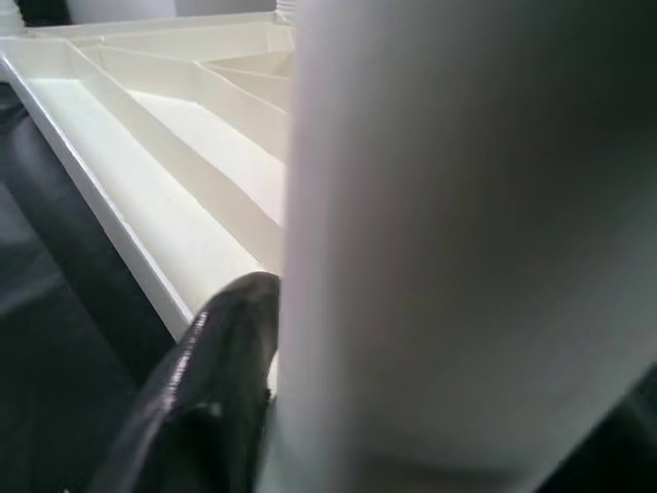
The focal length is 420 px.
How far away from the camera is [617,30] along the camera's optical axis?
0.125 ft

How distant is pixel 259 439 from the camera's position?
64mm

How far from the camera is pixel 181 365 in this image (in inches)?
2.44

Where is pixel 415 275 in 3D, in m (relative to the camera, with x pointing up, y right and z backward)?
(-0.004, 0.010, -0.049)

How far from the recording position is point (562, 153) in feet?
0.14

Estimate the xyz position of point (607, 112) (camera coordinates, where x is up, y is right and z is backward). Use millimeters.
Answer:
(12, 27, -40)

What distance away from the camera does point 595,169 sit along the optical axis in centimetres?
4.3

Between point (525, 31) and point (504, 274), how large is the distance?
28 mm

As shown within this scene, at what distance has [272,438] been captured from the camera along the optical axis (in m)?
0.07

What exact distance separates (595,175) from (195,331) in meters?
0.06

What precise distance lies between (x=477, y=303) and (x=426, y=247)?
0.01 m

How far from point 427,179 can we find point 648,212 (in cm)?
2.5

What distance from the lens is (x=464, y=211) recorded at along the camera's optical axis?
0.145 ft

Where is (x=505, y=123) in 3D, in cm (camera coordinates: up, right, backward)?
(1.2, 1.8, -4.1)

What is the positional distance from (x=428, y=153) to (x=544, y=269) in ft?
0.07

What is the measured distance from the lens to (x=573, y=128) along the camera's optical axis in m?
0.04

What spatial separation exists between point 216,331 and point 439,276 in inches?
1.46

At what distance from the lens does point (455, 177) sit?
4.4 centimetres
